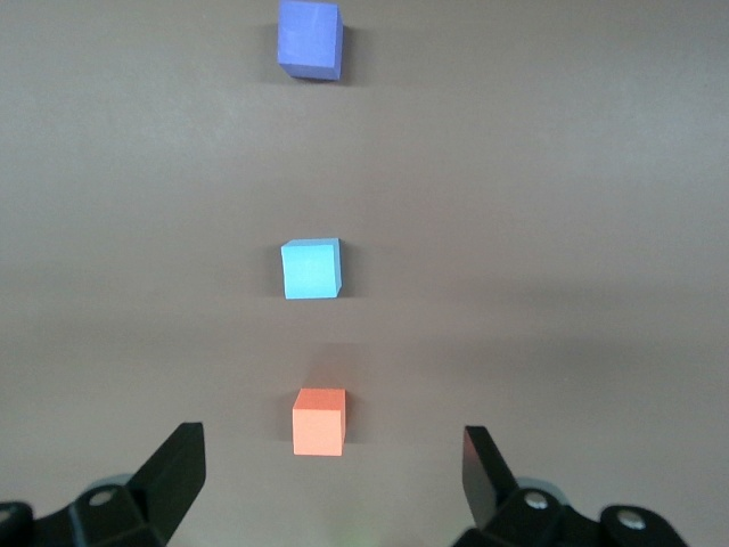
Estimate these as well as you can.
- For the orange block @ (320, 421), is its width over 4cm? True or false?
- True.
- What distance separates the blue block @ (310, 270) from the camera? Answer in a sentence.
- The z-distance from the camera to the blue block @ (310, 270) is 49.3cm.
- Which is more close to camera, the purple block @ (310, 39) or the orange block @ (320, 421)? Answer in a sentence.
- Depth-wise, of the purple block @ (310, 39) and the orange block @ (320, 421), the nearer is the purple block.
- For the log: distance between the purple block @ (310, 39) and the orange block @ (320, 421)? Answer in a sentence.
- The purple block @ (310, 39) and the orange block @ (320, 421) are 43.2cm apart.
